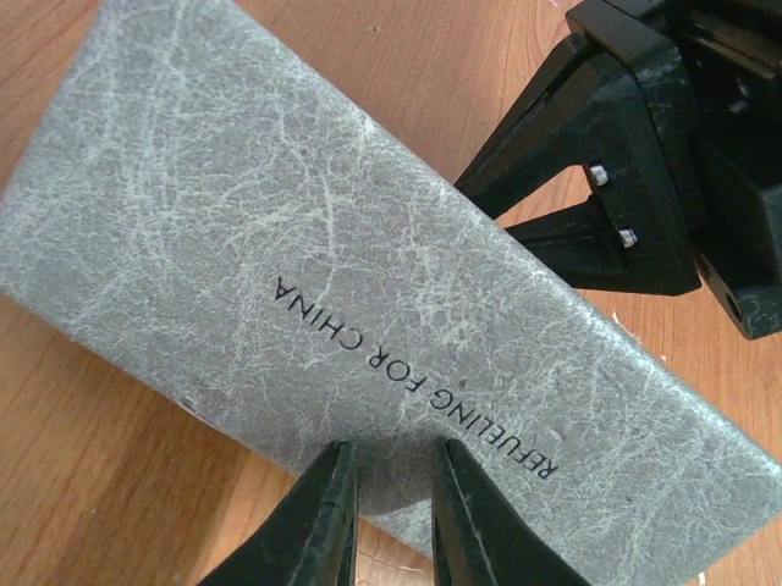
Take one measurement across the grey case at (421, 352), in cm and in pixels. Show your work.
True span ~ 15.6 cm
Endpoints: (53, 103), (721, 555)
Span in the image = sqrt((721 - 53)**2 + (555 - 103)**2) = 807 px
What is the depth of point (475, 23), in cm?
22.9
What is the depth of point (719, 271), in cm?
12.2
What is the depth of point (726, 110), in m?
0.110
